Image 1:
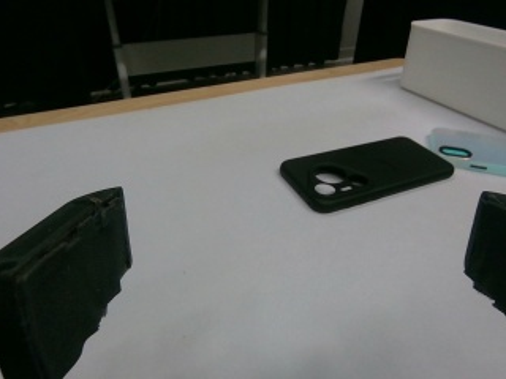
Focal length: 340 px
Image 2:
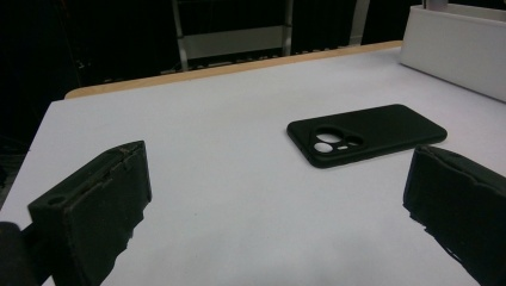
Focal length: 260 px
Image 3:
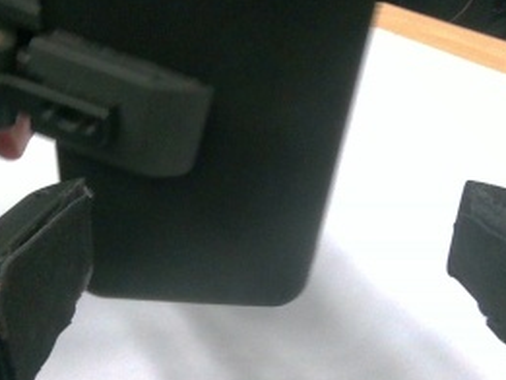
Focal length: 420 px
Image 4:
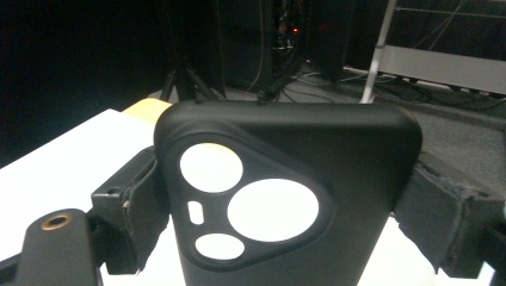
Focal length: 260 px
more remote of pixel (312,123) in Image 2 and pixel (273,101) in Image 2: Pixel (273,101) in Image 2.
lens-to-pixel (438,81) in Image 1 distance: 18 in.
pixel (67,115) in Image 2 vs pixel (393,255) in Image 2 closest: Pixel (393,255) in Image 2.
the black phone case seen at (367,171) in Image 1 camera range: 13 in.
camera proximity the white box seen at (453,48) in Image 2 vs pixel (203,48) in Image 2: The white box seen at (453,48) in Image 2.
